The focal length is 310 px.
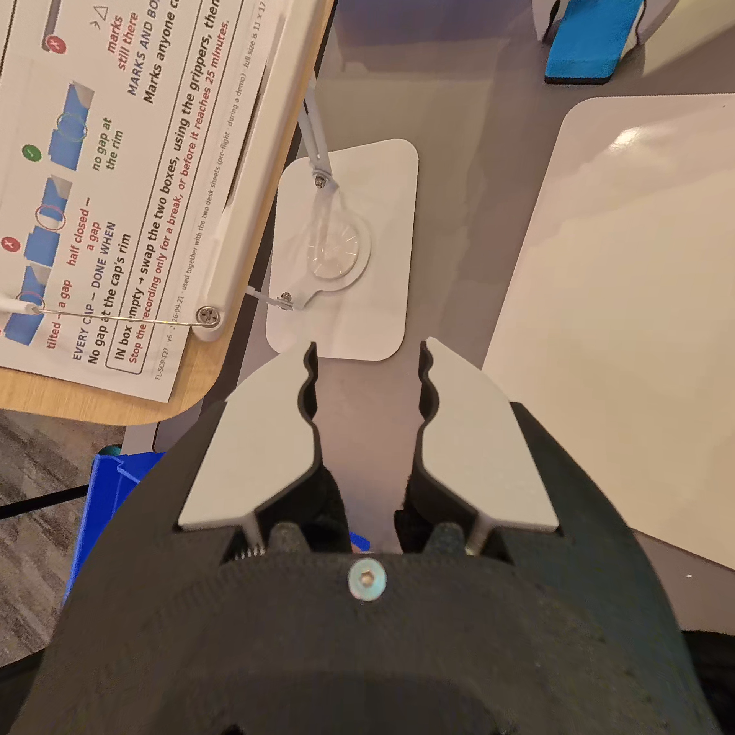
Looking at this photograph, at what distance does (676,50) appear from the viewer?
0.766 feet

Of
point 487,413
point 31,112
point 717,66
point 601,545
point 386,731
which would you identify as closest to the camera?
point 386,731

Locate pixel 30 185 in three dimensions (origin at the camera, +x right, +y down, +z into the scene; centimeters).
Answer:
(-15.4, -8.3, 14.1)

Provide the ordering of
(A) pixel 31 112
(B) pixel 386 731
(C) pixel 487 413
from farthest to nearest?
(A) pixel 31 112 > (C) pixel 487 413 > (B) pixel 386 731

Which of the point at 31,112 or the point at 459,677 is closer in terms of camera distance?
the point at 459,677

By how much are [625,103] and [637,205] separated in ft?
0.273

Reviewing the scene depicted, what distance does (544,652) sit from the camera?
0.042 m

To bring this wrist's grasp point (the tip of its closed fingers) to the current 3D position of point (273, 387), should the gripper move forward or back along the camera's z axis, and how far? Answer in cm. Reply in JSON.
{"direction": "back", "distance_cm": 4.7}

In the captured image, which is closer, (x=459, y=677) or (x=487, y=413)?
(x=459, y=677)

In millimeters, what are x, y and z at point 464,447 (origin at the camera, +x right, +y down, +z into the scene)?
(24, 20, 77)

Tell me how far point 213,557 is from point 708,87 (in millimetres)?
404

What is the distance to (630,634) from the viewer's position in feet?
0.152

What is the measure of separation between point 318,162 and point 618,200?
0.261 metres

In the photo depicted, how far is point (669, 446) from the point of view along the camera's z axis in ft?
0.739

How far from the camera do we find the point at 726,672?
0.653 feet

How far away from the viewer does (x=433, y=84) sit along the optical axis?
304 millimetres

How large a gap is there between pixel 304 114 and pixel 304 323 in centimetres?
18.3

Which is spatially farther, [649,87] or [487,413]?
[649,87]

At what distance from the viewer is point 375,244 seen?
12.49 inches

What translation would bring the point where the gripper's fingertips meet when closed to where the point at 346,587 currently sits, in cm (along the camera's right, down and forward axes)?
(-0.4, 4.5, -9.4)

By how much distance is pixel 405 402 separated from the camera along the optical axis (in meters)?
0.302

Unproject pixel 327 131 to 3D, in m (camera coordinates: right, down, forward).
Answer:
(-0.045, -0.267, 0.348)

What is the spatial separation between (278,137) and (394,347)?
0.191 meters

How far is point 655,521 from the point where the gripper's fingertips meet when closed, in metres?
0.259

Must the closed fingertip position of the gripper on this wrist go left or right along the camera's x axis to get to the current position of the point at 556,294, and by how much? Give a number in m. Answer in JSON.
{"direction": "right", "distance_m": 0.157}

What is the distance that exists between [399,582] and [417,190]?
1.099 ft

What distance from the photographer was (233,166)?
0.163 metres
